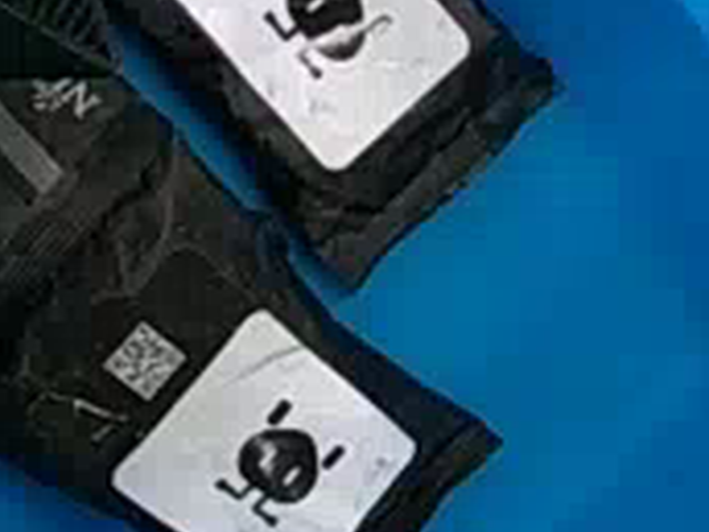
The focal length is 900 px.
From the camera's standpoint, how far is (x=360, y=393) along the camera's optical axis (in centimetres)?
24.4

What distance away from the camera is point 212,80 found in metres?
0.242

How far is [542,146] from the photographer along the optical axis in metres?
0.285

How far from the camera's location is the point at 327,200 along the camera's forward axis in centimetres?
25.4

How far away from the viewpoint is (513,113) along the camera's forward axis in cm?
27.0

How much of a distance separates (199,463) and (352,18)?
12.6cm

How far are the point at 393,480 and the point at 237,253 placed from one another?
0.076 m

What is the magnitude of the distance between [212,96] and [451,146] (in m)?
0.070

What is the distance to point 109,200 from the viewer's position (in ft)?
0.756

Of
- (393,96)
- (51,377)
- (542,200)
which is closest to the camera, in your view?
(51,377)

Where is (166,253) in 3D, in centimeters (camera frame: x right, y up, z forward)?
(-4.7, 0.3, 23.3)

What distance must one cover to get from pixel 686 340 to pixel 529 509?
79mm

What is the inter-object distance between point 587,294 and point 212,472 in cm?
13.3

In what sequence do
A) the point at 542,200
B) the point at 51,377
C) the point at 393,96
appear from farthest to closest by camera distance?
the point at 542,200
the point at 393,96
the point at 51,377

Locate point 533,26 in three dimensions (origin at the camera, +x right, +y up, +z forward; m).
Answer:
(0.054, 0.072, 0.269)

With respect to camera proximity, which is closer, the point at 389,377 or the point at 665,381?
the point at 389,377

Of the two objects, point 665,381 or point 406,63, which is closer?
point 406,63

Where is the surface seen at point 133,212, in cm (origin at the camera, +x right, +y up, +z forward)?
(-5.5, 1.3, 23.2)

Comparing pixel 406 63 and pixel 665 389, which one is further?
pixel 665 389

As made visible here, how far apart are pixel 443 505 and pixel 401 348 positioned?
51 mm

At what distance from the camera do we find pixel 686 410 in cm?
28.8

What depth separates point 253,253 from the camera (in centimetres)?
24.2

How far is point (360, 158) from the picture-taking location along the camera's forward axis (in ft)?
0.832
